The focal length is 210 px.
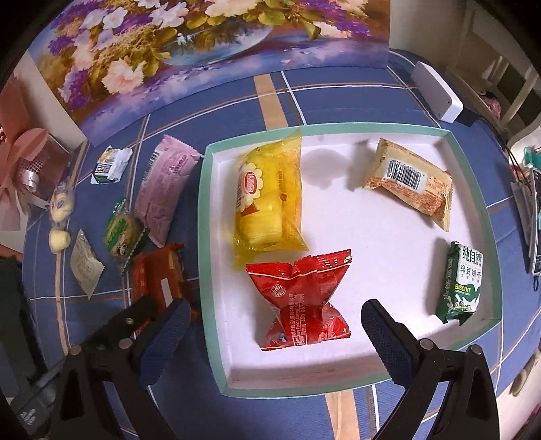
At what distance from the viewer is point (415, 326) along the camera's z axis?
0.483 feet

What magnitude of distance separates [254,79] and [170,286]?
0.310 metres

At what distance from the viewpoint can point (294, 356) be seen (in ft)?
0.514

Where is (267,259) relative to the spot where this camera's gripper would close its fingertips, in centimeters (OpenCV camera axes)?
(-0.6, -1.8, 5.0)

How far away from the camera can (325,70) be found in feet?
0.802

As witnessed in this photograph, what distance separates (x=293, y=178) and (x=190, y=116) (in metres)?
0.209

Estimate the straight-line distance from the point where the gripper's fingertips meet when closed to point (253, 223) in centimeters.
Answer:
5.3

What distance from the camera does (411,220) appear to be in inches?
6.75

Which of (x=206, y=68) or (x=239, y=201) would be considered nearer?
(x=239, y=201)

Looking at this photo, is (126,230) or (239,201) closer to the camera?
(239,201)

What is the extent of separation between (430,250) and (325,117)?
190 millimetres

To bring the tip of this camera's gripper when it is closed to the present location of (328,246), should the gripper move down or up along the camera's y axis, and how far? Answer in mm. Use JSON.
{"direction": "up", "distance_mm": 29}

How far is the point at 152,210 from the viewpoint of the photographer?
178 millimetres

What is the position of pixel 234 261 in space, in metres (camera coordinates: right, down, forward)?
(-0.032, 0.019, 0.168)

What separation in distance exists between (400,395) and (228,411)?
0.172 m

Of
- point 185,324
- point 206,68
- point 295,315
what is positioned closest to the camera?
point 185,324

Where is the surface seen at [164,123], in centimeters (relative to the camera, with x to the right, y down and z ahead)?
(-17.1, -18.0, 25.6)

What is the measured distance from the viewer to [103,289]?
200 millimetres

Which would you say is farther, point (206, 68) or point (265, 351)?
point (206, 68)

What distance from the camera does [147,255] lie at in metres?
0.173

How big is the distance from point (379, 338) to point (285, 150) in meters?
0.152

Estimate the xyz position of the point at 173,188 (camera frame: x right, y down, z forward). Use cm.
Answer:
(-9.7, -4.8, 18.0)

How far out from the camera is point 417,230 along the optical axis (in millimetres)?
168

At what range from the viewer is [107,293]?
0.198m

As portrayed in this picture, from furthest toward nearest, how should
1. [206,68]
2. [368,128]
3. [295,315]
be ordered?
1. [206,68]
2. [368,128]
3. [295,315]

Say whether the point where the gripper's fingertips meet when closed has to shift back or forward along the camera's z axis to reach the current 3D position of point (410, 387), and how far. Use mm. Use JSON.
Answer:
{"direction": "back", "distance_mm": 88}

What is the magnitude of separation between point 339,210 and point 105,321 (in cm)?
31.1
